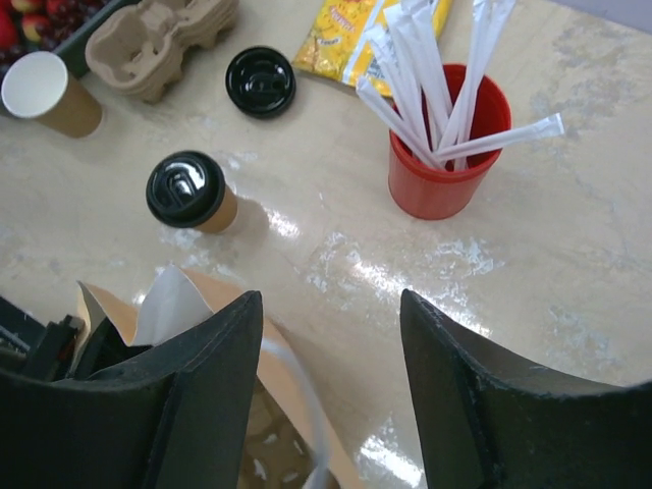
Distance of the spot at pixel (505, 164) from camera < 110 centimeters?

Yes

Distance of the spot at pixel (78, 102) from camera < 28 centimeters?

No

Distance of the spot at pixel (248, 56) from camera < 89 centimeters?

Yes

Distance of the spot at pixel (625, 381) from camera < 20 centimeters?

No

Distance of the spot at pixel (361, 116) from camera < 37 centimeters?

No

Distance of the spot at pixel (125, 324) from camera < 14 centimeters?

No

